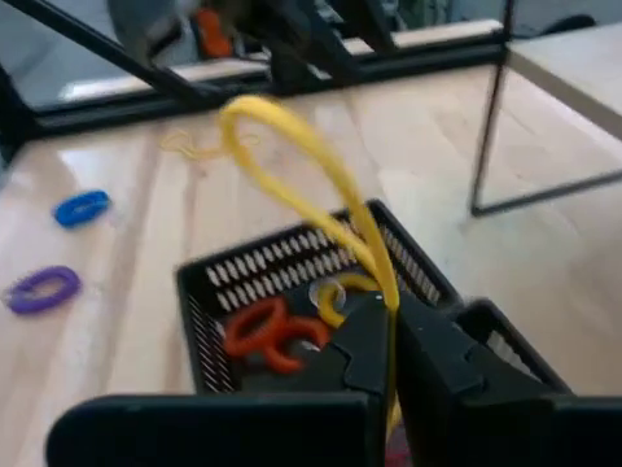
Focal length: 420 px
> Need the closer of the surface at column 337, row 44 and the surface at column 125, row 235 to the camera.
The surface at column 337, row 44.
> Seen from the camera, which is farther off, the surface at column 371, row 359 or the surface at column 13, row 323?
The surface at column 13, row 323.
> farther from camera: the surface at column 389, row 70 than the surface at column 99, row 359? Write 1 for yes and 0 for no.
1
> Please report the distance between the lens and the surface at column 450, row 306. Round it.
About 24 cm.
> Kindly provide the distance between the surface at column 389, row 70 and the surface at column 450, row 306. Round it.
About 44 cm.
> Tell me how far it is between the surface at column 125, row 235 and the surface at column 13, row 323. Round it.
About 11 cm.
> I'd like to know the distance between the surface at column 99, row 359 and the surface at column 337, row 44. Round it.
About 27 cm.
